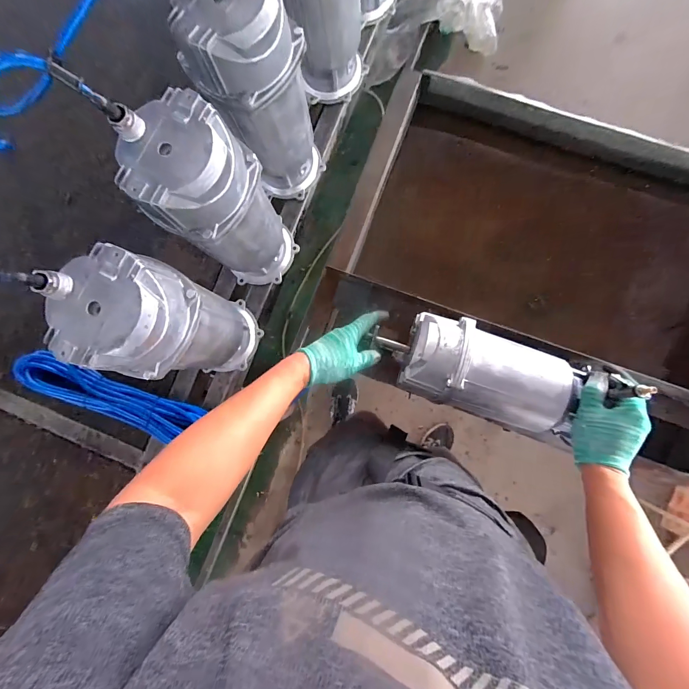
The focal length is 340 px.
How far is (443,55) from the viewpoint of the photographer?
1489mm

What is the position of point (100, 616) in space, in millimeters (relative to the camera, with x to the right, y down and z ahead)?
(-152, 169, 208)

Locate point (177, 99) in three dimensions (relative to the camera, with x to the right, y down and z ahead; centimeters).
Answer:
(-16.7, -24.5, 33.6)

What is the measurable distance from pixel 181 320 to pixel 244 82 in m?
0.283

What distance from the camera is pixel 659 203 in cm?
73.7

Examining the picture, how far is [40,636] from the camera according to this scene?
0.189 meters

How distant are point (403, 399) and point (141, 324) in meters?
1.223

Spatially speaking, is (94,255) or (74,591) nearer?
(74,591)

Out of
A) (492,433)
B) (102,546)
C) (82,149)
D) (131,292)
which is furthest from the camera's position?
(492,433)

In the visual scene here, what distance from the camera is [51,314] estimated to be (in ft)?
1.078

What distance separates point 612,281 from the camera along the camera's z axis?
0.805 m

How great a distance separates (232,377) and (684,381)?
873mm

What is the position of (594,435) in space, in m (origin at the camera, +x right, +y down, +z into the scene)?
(0.330, 0.120, 0.442)

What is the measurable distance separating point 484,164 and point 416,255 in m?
0.255

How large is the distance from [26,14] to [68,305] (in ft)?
3.021

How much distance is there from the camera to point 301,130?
50.2 centimetres

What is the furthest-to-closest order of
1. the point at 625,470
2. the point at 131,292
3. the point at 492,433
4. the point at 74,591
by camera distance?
the point at 492,433, the point at 625,470, the point at 131,292, the point at 74,591

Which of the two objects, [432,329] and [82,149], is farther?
[82,149]

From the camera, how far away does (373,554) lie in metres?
0.257

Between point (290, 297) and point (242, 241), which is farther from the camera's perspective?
point (290, 297)

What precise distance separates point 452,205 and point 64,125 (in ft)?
2.790

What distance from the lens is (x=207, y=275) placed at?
628 millimetres

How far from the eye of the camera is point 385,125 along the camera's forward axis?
63.0 cm
